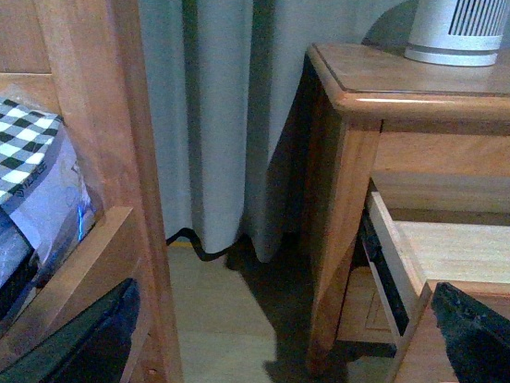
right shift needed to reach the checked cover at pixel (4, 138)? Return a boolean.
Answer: false
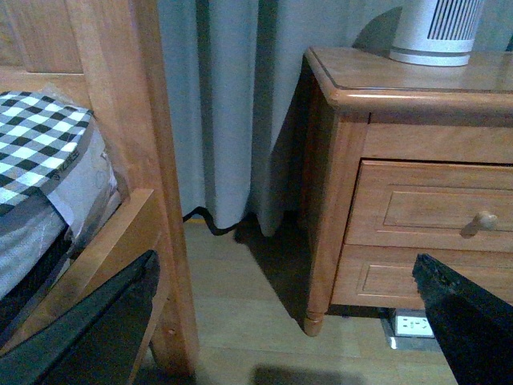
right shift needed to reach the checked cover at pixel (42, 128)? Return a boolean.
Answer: false
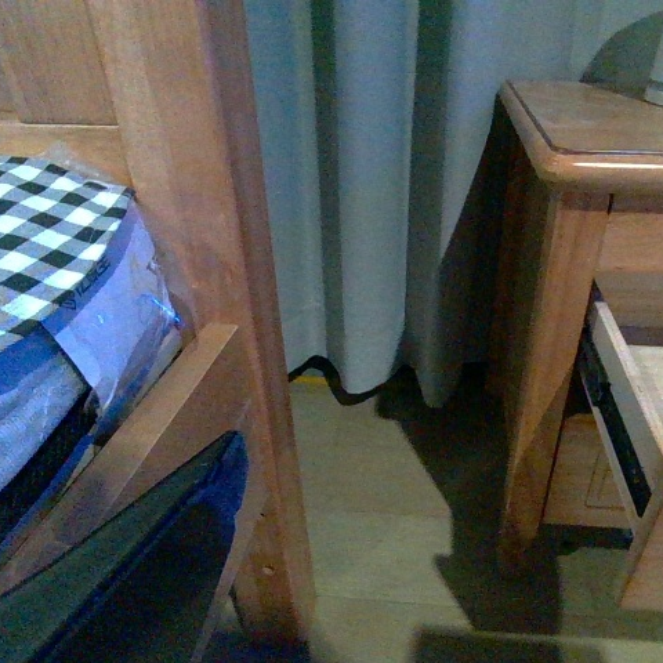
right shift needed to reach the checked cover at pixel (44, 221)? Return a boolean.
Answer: false
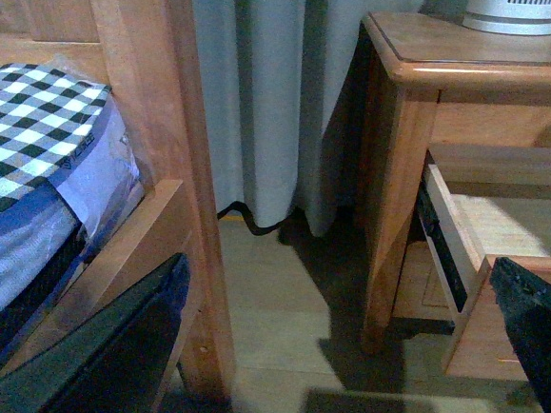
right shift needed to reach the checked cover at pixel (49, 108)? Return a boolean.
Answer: false
